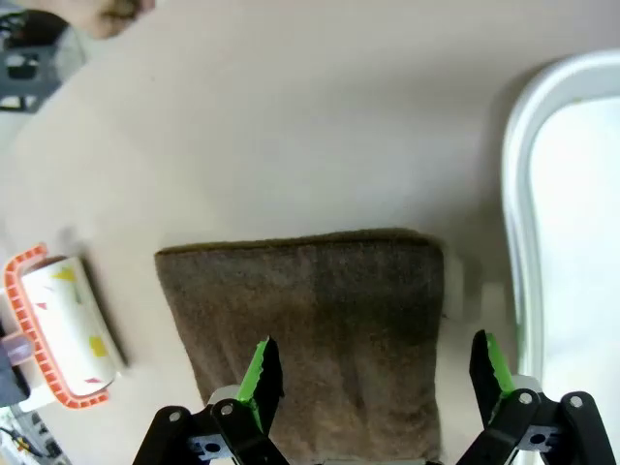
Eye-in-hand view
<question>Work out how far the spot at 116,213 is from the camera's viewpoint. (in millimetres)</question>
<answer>216 mm</answer>
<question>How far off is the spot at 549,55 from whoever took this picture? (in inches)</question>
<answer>4.2 in</answer>
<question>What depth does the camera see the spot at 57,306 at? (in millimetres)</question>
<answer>211 mm</answer>
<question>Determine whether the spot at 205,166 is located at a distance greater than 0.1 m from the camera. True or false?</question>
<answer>true</answer>
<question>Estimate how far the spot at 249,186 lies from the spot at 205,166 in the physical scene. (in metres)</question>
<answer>0.029 m</answer>
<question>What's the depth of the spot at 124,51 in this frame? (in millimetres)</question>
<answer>181 mm</answer>
